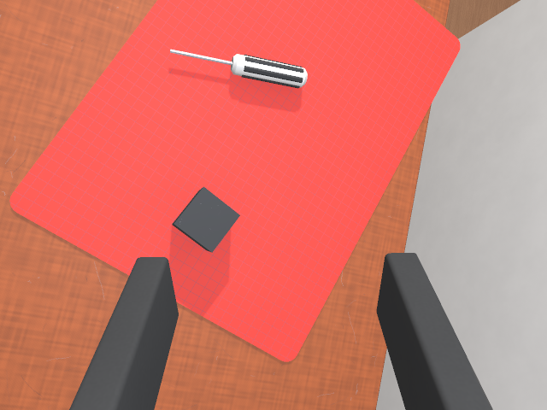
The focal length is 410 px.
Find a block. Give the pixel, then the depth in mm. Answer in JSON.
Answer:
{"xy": [206, 219], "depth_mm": 324}

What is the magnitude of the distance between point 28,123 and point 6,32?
7.5 cm

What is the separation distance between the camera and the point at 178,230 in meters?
0.354

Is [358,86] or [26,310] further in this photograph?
[358,86]

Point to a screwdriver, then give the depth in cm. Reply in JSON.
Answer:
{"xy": [260, 69], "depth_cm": 36.5}

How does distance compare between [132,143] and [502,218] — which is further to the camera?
[502,218]

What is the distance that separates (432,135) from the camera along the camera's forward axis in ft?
3.070

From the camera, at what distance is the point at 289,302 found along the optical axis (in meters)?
0.379

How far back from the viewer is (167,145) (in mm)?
356

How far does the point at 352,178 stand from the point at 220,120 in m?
0.141

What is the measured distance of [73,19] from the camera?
1.122 ft

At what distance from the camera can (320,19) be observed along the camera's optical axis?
40.5 centimetres

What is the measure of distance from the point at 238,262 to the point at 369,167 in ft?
0.535

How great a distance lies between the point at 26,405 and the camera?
31.6cm

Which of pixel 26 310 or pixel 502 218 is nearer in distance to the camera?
pixel 26 310

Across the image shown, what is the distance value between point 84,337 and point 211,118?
0.699ft

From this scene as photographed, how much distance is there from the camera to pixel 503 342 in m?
0.629

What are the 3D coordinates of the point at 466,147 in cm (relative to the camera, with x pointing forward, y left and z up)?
(81.9, -38.7, 11.6)

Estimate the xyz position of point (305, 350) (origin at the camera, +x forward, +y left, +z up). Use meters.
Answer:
(0.383, -0.030, -0.137)
